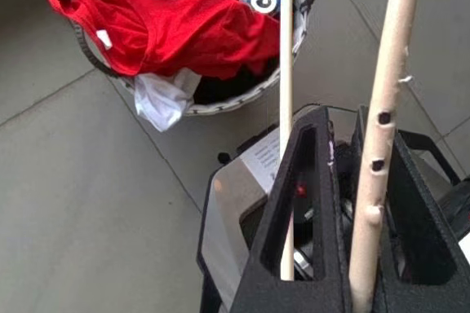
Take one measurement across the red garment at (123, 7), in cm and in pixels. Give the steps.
Actual size ~ 31.9 cm
Opposite edges: (52, 6), (255, 11)
Size in the image = sqrt((255 - 52)**2 + (11 - 6)**2) = 203 px
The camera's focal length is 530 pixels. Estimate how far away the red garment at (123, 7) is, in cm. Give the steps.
Distance from the camera = focal length * actual size / size in the image = 530 * 31.9 / 203 = 83.3 cm
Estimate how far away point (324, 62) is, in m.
1.322
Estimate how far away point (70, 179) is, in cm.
116.1
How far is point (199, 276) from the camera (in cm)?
123.2
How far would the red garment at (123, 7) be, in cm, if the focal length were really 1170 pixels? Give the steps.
Distance from the camera = focal length * actual size / size in the image = 1170 * 31.9 / 203 = 183.9 cm
